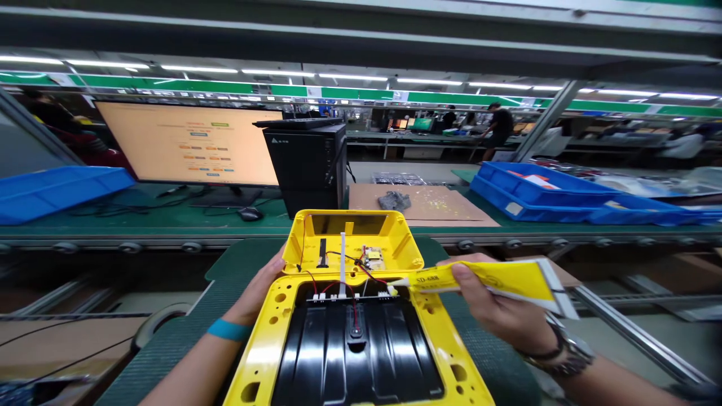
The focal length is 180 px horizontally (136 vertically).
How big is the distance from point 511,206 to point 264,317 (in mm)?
868

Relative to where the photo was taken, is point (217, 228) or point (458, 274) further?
point (217, 228)

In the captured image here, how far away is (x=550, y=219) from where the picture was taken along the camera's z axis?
636mm

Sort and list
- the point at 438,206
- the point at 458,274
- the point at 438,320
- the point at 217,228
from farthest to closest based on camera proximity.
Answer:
the point at 438,206
the point at 217,228
the point at 438,320
the point at 458,274

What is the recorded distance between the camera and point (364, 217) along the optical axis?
1.727 ft

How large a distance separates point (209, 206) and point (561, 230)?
1.326m

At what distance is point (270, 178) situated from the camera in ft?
2.052

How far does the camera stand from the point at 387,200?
2.234ft

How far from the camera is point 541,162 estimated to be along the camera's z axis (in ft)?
5.107

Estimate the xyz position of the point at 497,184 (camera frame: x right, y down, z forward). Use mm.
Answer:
(583, -111, 737)

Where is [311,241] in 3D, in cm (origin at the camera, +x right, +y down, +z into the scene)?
(-12.3, 12.9, 46.5)

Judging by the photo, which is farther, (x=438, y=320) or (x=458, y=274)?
(x=438, y=320)

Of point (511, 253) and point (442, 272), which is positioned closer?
point (442, 272)

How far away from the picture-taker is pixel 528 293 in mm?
137

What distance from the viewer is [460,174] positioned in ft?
7.297

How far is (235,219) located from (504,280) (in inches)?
27.31

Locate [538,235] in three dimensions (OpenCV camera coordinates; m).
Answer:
(0.650, 0.149, 0.635)

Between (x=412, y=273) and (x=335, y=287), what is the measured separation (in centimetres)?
12.1

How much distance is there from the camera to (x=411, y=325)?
0.225 metres

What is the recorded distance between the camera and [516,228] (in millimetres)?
629

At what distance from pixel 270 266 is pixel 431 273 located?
22.8 cm

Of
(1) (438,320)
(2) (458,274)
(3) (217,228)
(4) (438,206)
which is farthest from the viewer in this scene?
(4) (438,206)

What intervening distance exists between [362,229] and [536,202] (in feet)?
1.987
